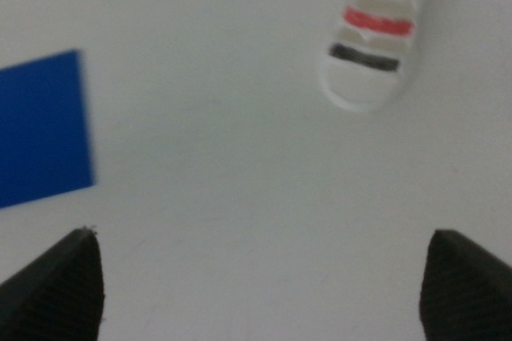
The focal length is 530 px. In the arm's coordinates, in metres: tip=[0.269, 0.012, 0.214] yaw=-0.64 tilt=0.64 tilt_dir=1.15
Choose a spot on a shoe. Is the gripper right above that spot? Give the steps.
Shoe: pixel (374, 34)
Spot straight below the gripper: (300, 280)
Gap right in the picture ~ 0.049 m
Gap up in the picture ~ 0.134 m
Picture right, in the arm's axes = (cos(yaw), sin(yaw)) = (cos(-0.64), sin(-0.64)) = (0.802, -0.597)
Picture up, in the arm's axes = (-sin(yaw), cos(yaw)) = (0.597, 0.802)
Move = gap right * picture right + gap up * picture up = 0.049 * (0.802, -0.597) + 0.134 * (0.597, 0.802) = (0.119, 0.078) m
Goal = tip + move = (0.269, 0.012) + (0.119, 0.078) = (0.388, 0.090) m
Length of the move = sqrt(0.119**2 + 0.078**2) = 0.142 m
Lined up (within 0.02 m)? 0.142 >= 0.02, so no
